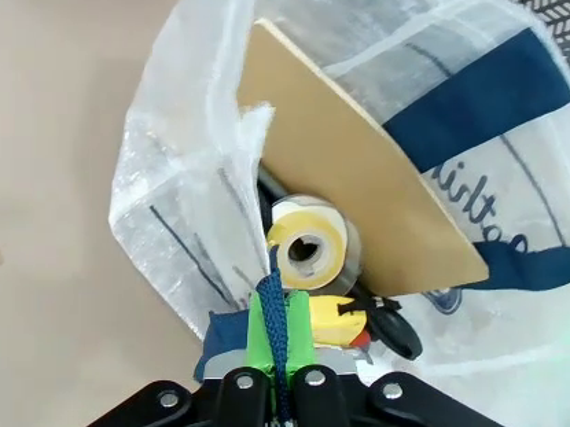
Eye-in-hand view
Need to know if the tape roll located at (308, 243) is further from the camera than the point at (500, 232).
A) No
B) Yes
B
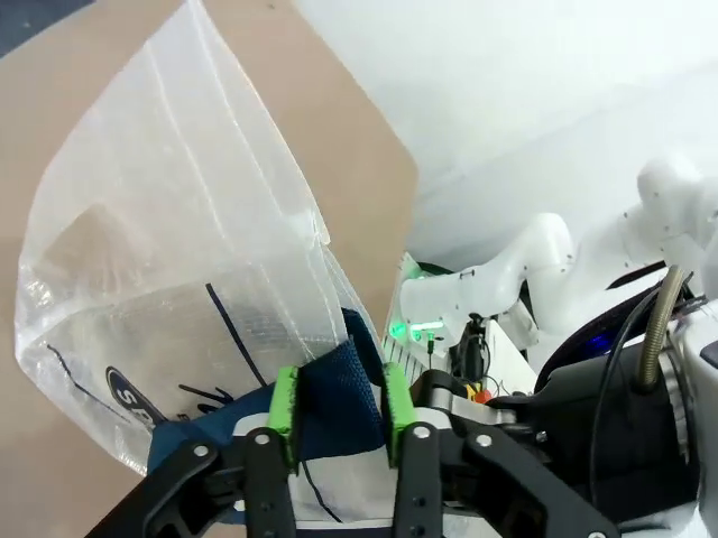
Need to know if the navy handle located at (338, 397) is further from the camera than the point at (617, 128).
A) Yes
B) No
B
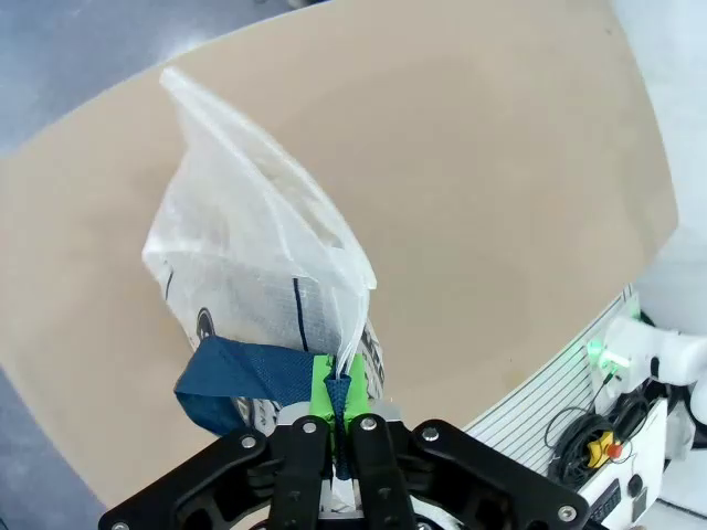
Need to know if the point at (456, 167) is further from the camera than the point at (50, 449).
A) No
B) Yes
A
